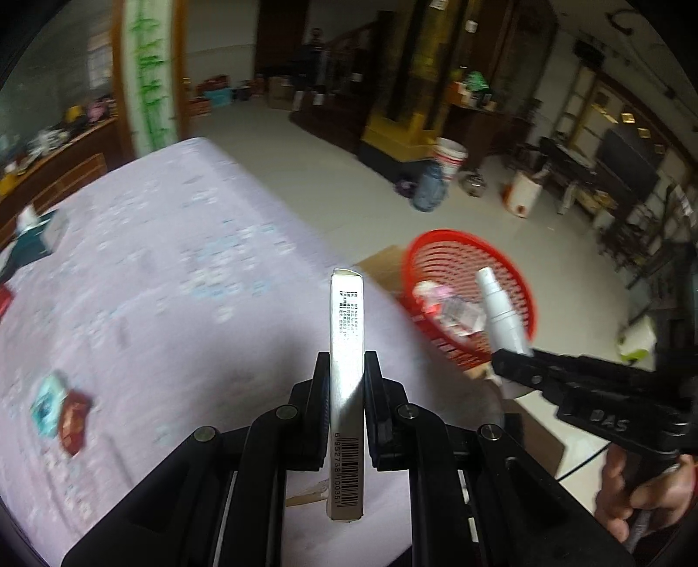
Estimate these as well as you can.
Distance, the tabletop at <153, 284> to pixel <380, 178> in cm? Return JSON.
Answer: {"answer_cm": 202.9}
How far is pixel <546, 317> from me, looking through this camera in cm? Return JSON.
Answer: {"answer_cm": 141.3}
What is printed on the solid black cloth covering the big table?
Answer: The cloth isn't black; it's pale lavender with a floral pattern.
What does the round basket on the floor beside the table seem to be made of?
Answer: It seems to be made of plastic.
How much is the distance from pixel <480, 233> to the slim silver-white cardboard medicine box at <347, 349> in cm? Return JSON.
Answer: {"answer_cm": 202.3}
Relative to the camera, is the tabletop at <153, 284> farther off than the slim silver-white cardboard medicine box at <347, 349>? Return JSON.
Answer: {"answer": true}
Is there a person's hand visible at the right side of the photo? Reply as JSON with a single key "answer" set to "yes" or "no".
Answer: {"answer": "yes"}
